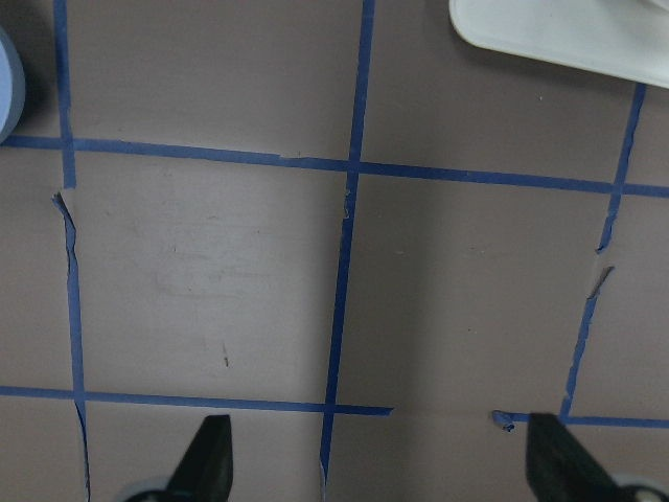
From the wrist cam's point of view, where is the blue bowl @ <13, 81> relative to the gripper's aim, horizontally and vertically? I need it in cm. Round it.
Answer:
left: 25 cm, up: 16 cm
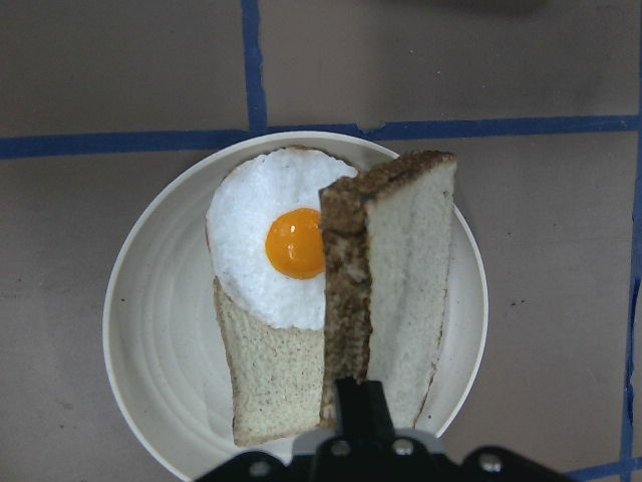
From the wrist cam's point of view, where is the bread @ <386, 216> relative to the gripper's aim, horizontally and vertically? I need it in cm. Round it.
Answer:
right: 1 cm, up: 7 cm
